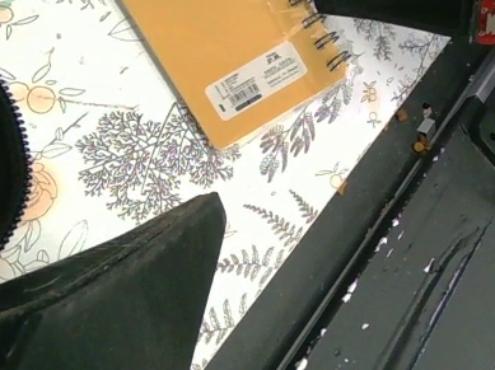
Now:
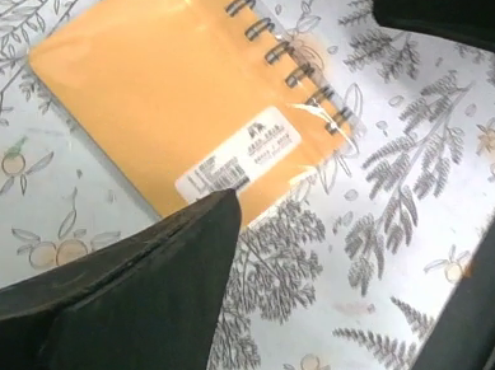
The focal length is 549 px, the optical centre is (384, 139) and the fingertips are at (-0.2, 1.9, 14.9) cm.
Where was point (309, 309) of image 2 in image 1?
[227, 183]
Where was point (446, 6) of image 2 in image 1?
out of view
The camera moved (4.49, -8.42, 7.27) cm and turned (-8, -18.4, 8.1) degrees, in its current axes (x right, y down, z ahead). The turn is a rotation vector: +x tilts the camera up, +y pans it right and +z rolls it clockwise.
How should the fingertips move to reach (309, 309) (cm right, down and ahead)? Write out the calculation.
Match in image 1: (227, 183)
Lens distortion: small
Corrected for the turn = (227, 183) rotated by (8, 18.4, -8.1) degrees = (409, 114)
Parallax in y = 114 - 309 = -195 px
Pixels from centre = 114 - 139 = -25 px
Depth = (focal length · move down - pixels from centre · move ahead) / parallax = (549 · (-8.42) - (-25) · 7.27) / (-195) = (-4622.58 - (-181.75)) / (-195) = -4440.83 / (-195) = 22.8 cm
Right of the camera = (x - centre x) · depth / focal length = (309 - 384) · 22.8 / 549 = -3.1 cm
Down from the camera = (y - centre y) · depth / focal length = (309 - 139) · 22.8 / 549 = 7.1 cm
Offset = (right, down, depth) - fingertips = (-3.1, 7.1, 22.8) - (-0.2, 1.9, 14.9) = (-2.9, 5.2, 7.9) cm
Between the fingers? no
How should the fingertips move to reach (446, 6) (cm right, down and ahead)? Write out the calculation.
Match in image 1: out of view, so can't triangulate
Depth ≈ 20.0 cm
Right of the camera = (x - centre x) · depth / focal length = (446 - 384) · 20.0 / 549 = 2.3 cm
Down from the camera = (y - centre y) · depth / focal length = (6 - 139) · 20.0 / 549 = -4.8 cm
Offset = (right, down, depth) - fingertips = (2.3, -4.8, 20.0) - (-0.2, 1.9, 14.9) = (2.5, -6.7, 5.1) cm
Between the fingers? no
